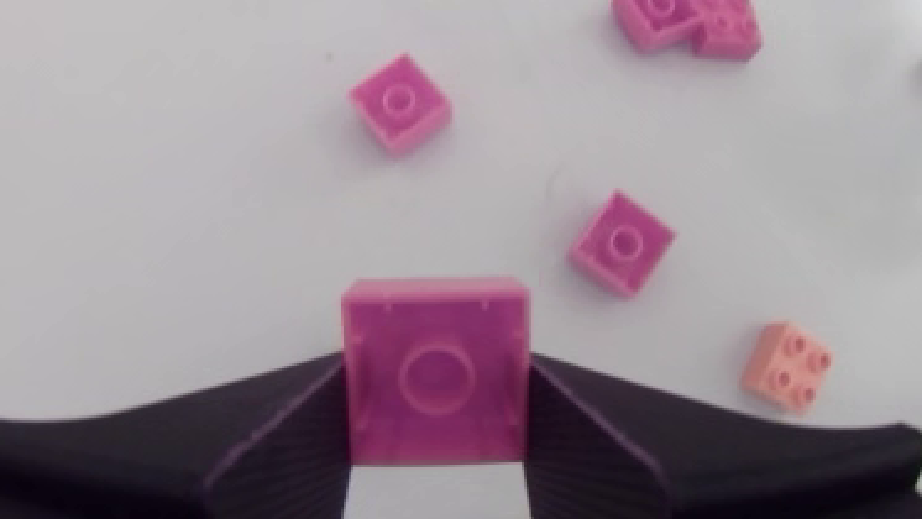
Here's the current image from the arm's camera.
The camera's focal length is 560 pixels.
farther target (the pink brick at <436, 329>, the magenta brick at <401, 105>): magenta brick
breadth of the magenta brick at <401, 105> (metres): 0.032
